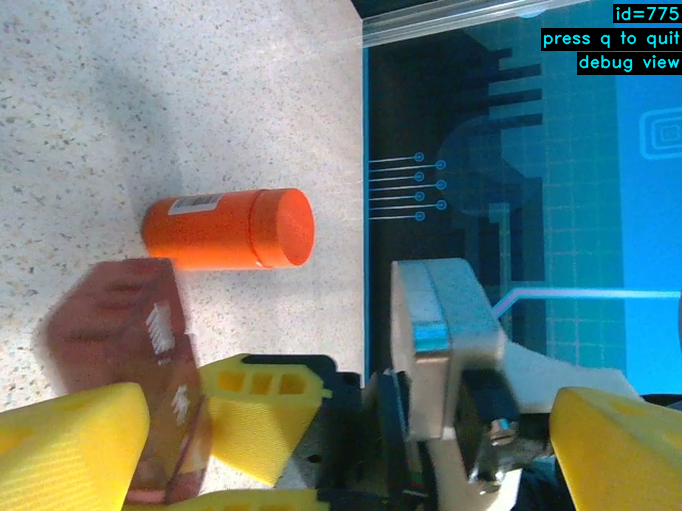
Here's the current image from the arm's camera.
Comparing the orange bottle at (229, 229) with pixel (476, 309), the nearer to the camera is pixel (476, 309).
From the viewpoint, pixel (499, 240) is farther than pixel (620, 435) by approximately 63.9 cm.
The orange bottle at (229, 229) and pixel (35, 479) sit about 20.1 cm from each other.
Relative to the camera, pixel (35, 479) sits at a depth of 6.3 cm.
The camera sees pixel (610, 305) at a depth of 64.2 cm.
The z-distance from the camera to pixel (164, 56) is 30.8 cm.
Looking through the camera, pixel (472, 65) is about 74.2 cm away.
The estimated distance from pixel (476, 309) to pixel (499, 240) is 64.7 cm.
